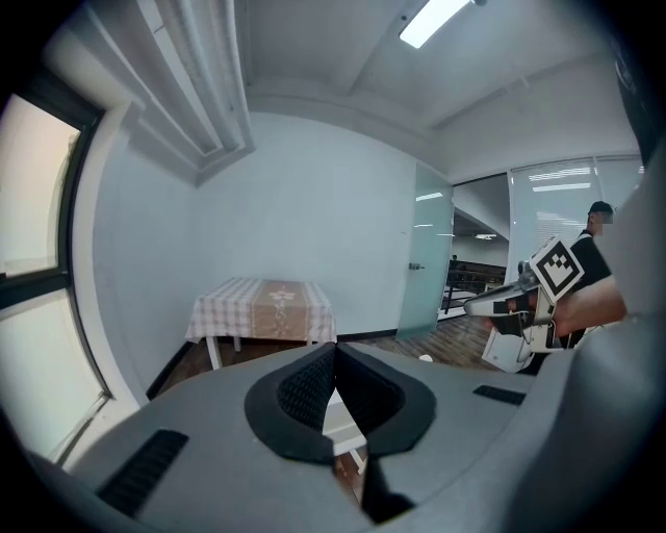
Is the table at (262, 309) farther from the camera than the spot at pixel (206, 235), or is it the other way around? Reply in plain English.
The spot at pixel (206, 235), by depth.
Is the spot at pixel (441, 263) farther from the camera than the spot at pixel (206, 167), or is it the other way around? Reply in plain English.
The spot at pixel (441, 263), by depth.
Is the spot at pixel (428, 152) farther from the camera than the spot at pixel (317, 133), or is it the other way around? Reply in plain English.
The spot at pixel (428, 152), by depth.
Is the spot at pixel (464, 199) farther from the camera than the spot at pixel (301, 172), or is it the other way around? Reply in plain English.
The spot at pixel (464, 199), by depth.
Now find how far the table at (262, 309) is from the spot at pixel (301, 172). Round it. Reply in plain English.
The distance is about 1.3 m.
